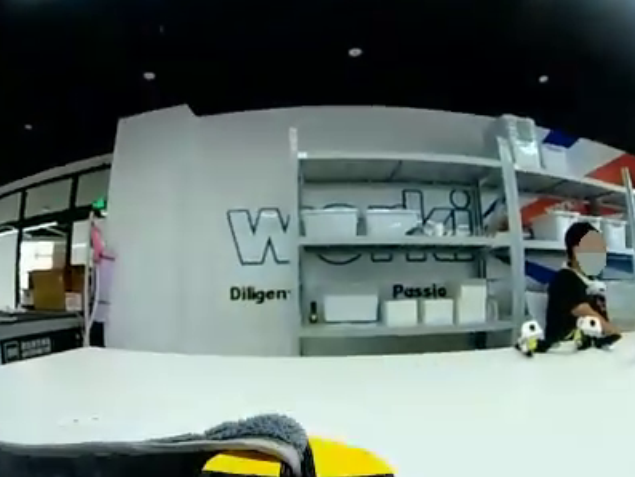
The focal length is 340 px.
<question>For the surface at 271,215 and the surface at 16,232, which is farther from the camera?</question>
<answer>surface at 16,232</answer>
<question>Estimate the distance between the camera and the surface at 231,248. Measure in m. Leave out the unit.</question>
<answer>2.64</answer>
<question>What's the range from the camera to the surface at 119,274? Measure in m. Leave out the unit.</question>
<answer>2.40</answer>
<question>Work out how far the surface at 456,213 is from the camera's viewpoint. Measure in m. Leave out the unit.</question>
<answer>2.69</answer>
<question>Find the depth of the surface at 227,348. Measure in m. Leave out the unit.</question>
<answer>2.51</answer>
<question>Find the depth of the surface at 159,191. Measure in m. Leave out the unit.</question>
<answer>2.56</answer>
